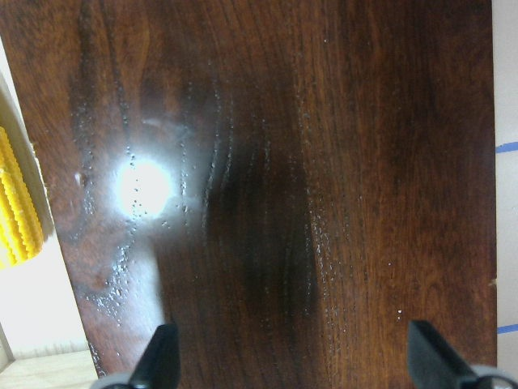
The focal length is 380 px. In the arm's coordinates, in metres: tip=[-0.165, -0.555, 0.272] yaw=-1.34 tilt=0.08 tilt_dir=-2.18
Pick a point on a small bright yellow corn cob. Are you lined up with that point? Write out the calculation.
Small bright yellow corn cob: pixel (20, 227)
Going straight down, the gripper lands at: (276, 272)
Offset right in the picture ≈ -0.178 m
Offset up in the picture ≈ 0.021 m
Picture right, in the arm's axes = (cos(yaw), sin(yaw)) = (cos(-1.34), sin(-1.34)) = (0.229, -0.973)
Picture up, in the arm's axes = (-sin(yaw), cos(yaw)) = (0.973, 0.229)
Move = offset right × picture right + offset up × picture up = -0.178 × (0.229, -0.973) + 0.021 × (0.973, 0.229) = (-0.020, 0.178) m
New position = tip + move = (-0.165, -0.555) + (-0.020, 0.178) = (-0.185, -0.377) m
Distance to move = √((-0.020)² + 0.178²) = 0.179 m
Lined up (within 0.02 m)? 0.179 ≥ 0.02, so no
